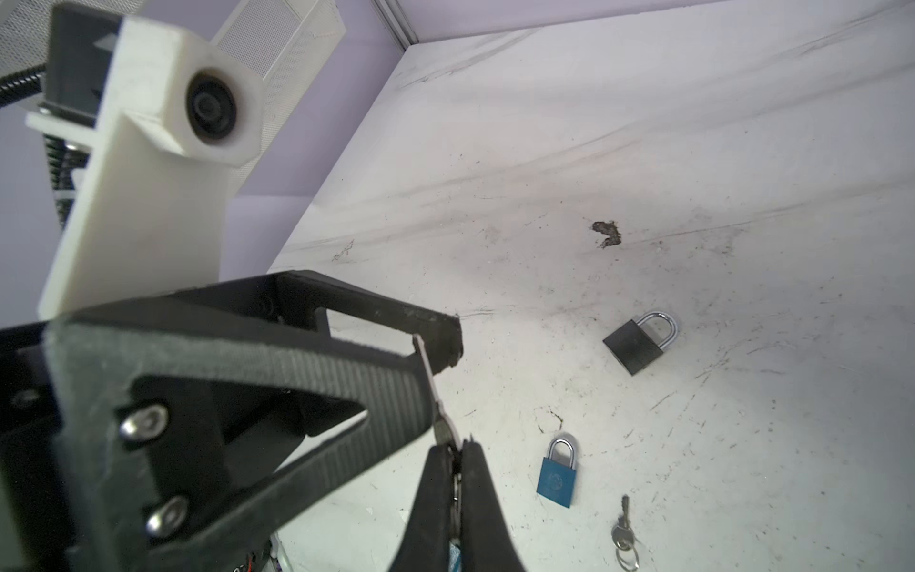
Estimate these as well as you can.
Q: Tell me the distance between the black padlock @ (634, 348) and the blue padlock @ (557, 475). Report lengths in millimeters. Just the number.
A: 107
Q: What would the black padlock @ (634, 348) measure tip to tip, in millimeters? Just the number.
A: 52
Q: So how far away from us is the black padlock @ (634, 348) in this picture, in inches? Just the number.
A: 9.7
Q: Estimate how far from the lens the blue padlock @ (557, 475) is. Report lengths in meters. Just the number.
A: 0.241
